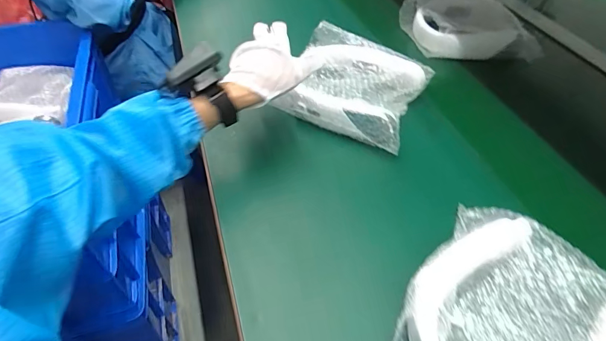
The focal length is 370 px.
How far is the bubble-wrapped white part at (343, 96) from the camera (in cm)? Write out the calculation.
Opposite edges: (275, 98), (398, 153)
Real span ≈ 22.2 cm
Span in pixels = √((398 - 275)² + (153 - 98)²) = 135 px
Depth = focal length · real span / span in pixels = 370 · 22.2 / 135 = 60.8 cm
